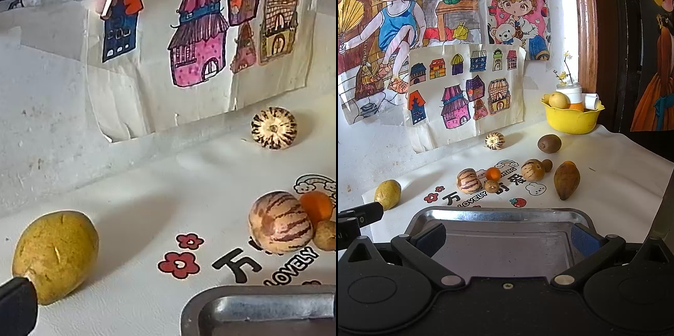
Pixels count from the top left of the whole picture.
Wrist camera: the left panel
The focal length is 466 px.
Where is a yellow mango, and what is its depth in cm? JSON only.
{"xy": [56, 252], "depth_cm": 29.3}
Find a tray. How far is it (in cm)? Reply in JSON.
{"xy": [276, 300], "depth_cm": 31.0}
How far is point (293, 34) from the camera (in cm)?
58.3
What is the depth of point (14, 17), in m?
0.33
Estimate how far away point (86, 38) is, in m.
0.38
